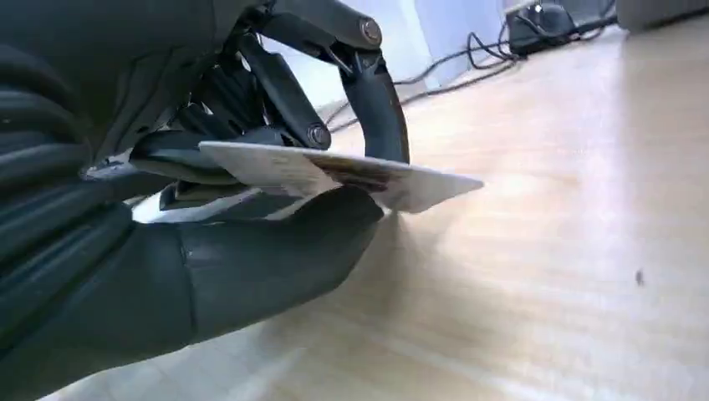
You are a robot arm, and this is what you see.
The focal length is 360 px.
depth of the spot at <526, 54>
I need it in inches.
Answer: 13 inches.
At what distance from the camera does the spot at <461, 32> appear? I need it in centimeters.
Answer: 40 centimeters.
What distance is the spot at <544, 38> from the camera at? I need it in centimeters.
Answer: 32 centimeters.
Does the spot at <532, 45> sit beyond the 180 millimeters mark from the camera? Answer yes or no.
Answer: Yes.
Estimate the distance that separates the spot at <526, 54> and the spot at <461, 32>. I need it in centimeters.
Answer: 9 centimeters.
